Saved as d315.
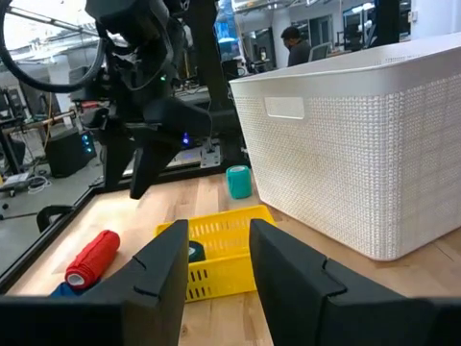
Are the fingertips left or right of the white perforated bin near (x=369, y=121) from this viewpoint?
left
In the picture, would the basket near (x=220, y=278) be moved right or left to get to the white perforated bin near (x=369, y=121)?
right
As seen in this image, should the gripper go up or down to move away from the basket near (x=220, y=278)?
up
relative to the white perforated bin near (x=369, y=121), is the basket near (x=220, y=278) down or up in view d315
down
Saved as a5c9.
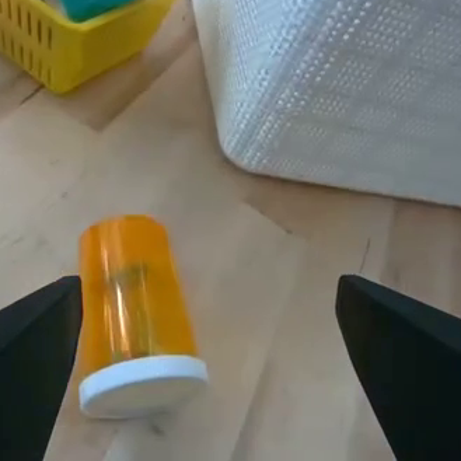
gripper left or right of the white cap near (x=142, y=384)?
right
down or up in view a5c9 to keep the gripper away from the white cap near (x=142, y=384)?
up
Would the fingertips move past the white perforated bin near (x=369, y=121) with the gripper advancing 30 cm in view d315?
yes
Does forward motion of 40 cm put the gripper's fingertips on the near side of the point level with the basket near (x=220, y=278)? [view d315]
no
